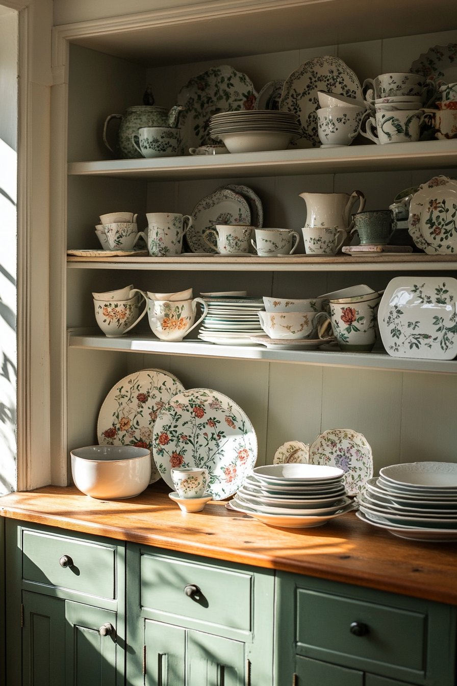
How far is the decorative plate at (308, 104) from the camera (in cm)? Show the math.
Edge pixels: (357, 76), (289, 146)
Actual size ≈ 30.7 cm
Apparent size = √((357 - 289)² + (146 - 76)²) = 98 px
Focal length ≈ 720 px
Distance = focal length × actual size / apparent size = 720 × 30.7 / 98 = 225.6 cm
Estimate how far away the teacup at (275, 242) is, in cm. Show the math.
Edge pixels: (250, 241), (299, 241)
Actual size ≈ 14.4 cm
Apparent size = 299 - 250 = 49 px
Distance = focal length × actual size / apparent size = 720 × 14.4 / 49 = 211.6 cm
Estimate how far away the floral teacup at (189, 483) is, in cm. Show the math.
Edge pixels: (171, 477), (208, 477)
Actual size ≈ 11.0 cm
Apparent size = 208 - 171 = 37 px
Distance = focal length × actual size / apparent size = 720 × 11.0 / 37 = 214.1 cm
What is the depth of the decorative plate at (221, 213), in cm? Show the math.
Edge pixels: (186, 241), (243, 197)
Actual size ≈ 24.8 cm
Apparent size = √((243 - 186)² + (241 - 197)²) = 72 px
Distance = focal length × actual size / apparent size = 720 × 24.8 / 72 = 248.0 cm
